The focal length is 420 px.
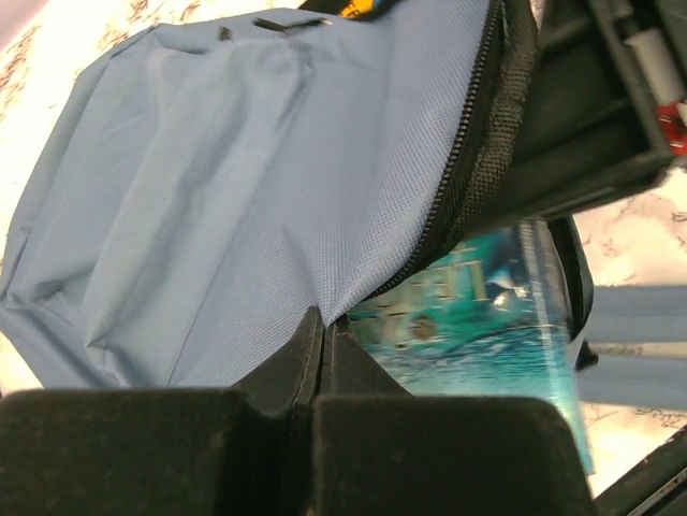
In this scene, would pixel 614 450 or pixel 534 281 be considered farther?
pixel 614 450

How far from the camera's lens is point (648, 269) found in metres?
0.35

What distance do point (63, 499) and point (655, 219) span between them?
1.398ft

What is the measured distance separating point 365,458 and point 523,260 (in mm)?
135

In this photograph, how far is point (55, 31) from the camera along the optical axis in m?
0.45

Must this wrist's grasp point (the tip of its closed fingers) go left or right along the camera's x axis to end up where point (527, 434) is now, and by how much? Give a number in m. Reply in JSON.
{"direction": "right", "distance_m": 0.020}

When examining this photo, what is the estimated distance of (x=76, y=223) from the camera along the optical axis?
0.33 metres

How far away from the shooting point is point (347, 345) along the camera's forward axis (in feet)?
0.34

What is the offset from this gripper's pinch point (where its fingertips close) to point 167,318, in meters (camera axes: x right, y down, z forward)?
(-0.120, 0.021, 0.149)

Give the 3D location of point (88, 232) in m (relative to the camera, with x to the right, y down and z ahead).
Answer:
(-0.202, -0.024, 0.326)

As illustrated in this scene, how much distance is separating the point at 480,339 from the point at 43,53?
537mm

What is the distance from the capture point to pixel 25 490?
0.097ft

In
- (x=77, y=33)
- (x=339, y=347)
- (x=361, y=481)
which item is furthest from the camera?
(x=77, y=33)

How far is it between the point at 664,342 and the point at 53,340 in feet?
1.60

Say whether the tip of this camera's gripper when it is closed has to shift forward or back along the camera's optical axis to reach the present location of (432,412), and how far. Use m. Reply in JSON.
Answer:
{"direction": "back", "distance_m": 0.116}

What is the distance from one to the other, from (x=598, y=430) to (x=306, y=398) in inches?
14.31

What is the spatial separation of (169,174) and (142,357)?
0.14 meters

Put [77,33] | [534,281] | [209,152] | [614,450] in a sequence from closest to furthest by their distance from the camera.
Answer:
1. [534,281]
2. [209,152]
3. [614,450]
4. [77,33]

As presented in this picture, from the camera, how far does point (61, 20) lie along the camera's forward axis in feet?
1.46

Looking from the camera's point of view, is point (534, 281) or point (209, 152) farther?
point (209, 152)

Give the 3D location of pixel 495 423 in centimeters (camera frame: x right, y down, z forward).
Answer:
(1.2, 1.2, 3.2)

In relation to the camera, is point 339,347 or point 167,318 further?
point 167,318

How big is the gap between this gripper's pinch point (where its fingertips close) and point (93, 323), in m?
0.25

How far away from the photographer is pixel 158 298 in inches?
11.92

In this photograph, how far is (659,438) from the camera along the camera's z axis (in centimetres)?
33.6

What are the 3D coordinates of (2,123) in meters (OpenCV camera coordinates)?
(-0.369, -0.150, 0.447)

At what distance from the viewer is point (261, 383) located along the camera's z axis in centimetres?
8.1
